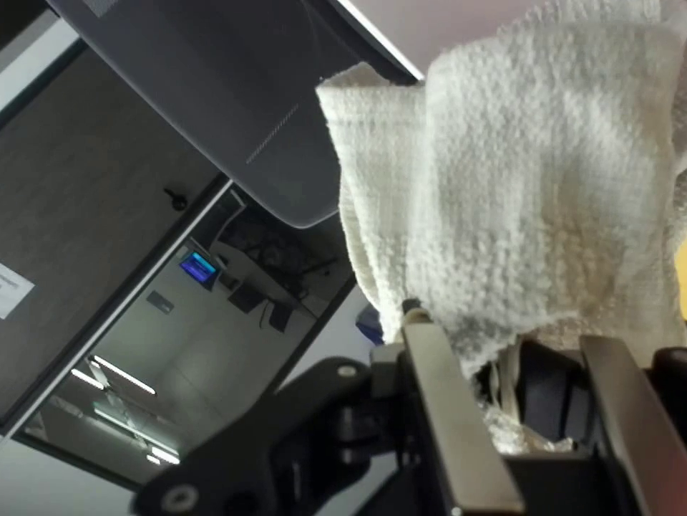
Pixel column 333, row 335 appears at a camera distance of 361.6 cm.
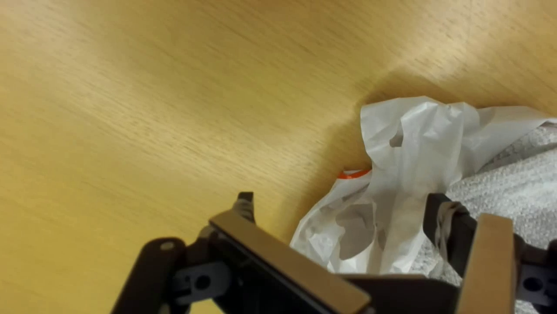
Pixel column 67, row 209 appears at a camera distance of 30.1 cm.
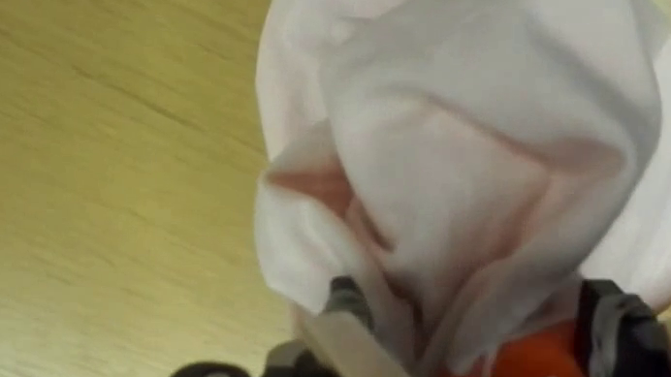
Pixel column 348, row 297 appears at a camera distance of 15.0 cm.
